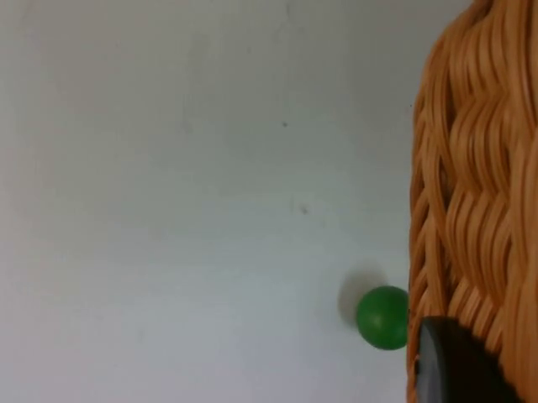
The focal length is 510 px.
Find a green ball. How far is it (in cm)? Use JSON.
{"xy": [382, 310], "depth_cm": 35.0}
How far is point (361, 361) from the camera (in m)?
0.383
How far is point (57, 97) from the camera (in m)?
0.276
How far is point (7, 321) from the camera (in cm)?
27.6
